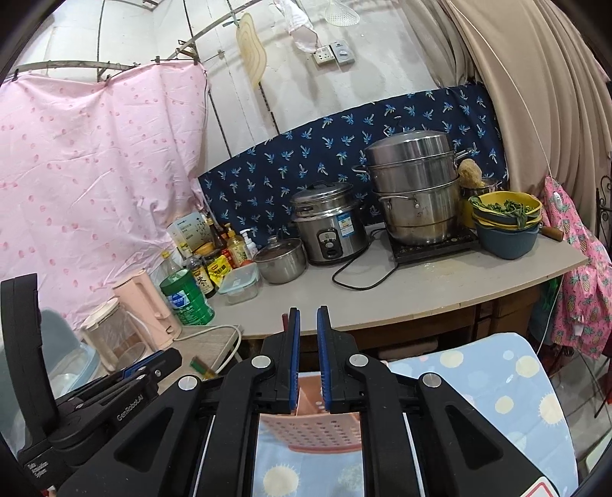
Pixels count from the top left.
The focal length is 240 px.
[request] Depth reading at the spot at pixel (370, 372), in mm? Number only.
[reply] 69
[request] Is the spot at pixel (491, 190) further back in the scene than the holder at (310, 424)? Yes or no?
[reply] yes
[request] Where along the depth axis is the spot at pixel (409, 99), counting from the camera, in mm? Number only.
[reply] 747
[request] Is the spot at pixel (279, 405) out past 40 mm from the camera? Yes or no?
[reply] yes
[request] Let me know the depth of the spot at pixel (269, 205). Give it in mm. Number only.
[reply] 1117
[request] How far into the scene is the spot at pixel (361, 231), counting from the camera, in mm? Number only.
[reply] 829
